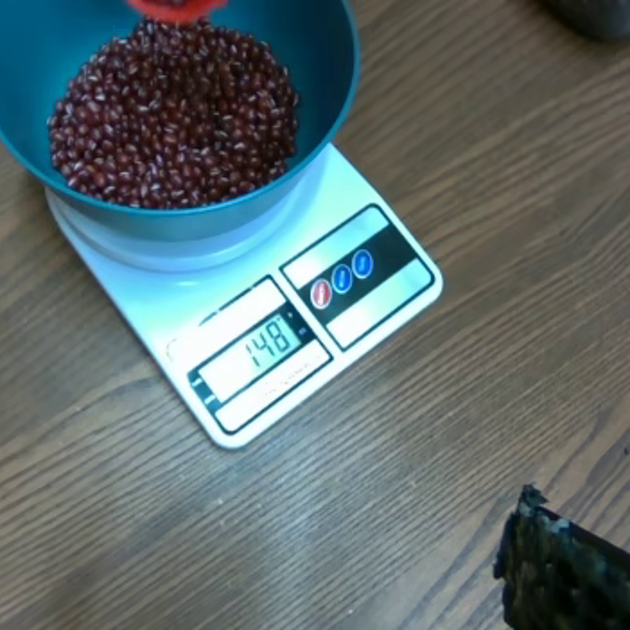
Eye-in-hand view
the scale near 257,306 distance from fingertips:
21.3 cm
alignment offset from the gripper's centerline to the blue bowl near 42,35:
left 9.3 cm / up 7.5 cm
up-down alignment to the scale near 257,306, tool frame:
down 5.2 cm
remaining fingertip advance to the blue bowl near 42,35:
24.9 cm
